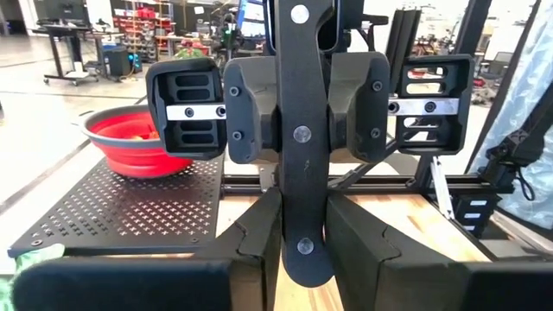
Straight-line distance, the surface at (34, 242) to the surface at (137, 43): 6.511 meters.
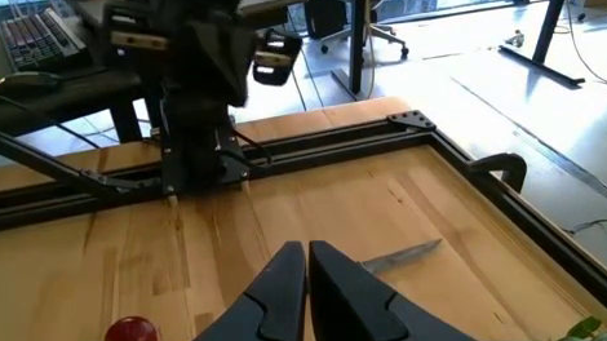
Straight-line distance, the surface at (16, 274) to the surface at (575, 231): 1.916 meters.
